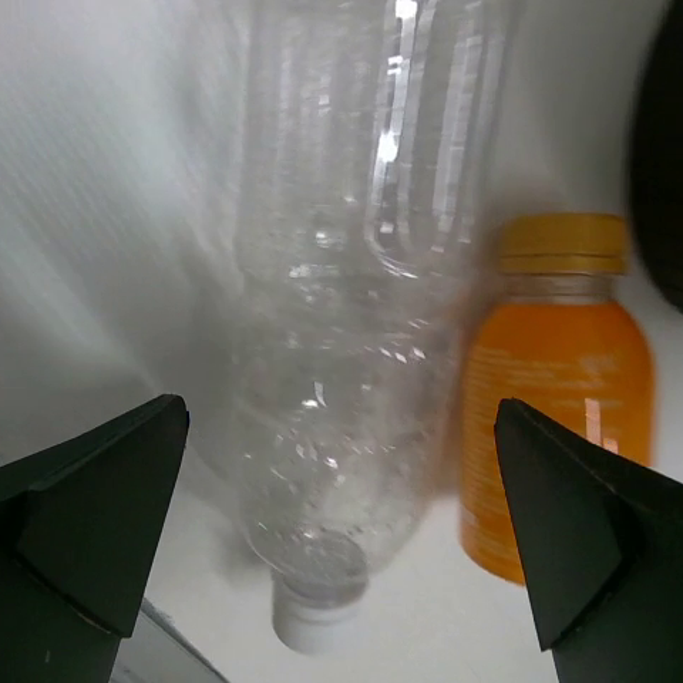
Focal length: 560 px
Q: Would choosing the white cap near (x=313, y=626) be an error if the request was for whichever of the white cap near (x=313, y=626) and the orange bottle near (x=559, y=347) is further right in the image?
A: Yes
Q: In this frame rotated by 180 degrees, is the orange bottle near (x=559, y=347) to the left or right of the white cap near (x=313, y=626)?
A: Left
